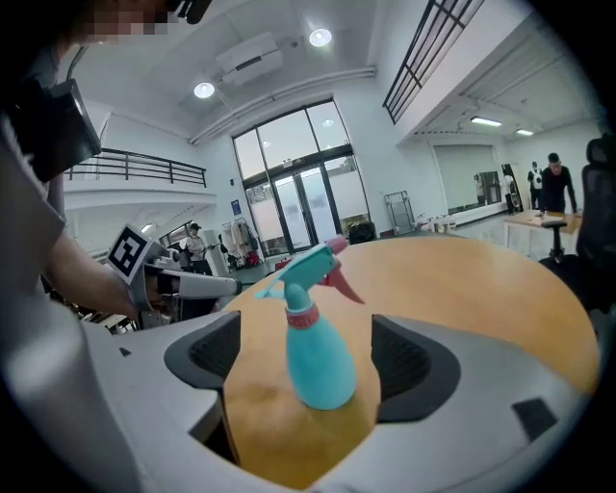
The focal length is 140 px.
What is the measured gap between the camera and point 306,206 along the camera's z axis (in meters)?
3.89

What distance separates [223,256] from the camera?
14.773 feet

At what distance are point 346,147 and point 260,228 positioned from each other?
333.3cm

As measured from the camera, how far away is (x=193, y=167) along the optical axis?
11.221 ft

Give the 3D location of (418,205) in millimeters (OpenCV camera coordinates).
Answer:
(2927, -1017, 3090)

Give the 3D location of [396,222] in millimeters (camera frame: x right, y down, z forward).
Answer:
(2292, -556, 3238)

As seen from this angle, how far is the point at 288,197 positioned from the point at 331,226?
1445 millimetres

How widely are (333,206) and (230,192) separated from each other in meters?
3.05

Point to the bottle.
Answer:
(315, 356)

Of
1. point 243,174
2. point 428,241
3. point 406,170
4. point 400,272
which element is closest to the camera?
point 400,272

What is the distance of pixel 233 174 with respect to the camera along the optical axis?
3.83 metres

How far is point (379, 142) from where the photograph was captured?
9.728ft

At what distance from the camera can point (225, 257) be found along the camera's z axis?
4.22 meters

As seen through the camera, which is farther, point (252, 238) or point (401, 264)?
point (252, 238)

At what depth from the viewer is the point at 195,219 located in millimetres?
4350

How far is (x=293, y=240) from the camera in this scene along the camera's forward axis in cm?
415.6

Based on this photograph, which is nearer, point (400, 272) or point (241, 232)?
point (400, 272)

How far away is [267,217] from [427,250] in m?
4.13
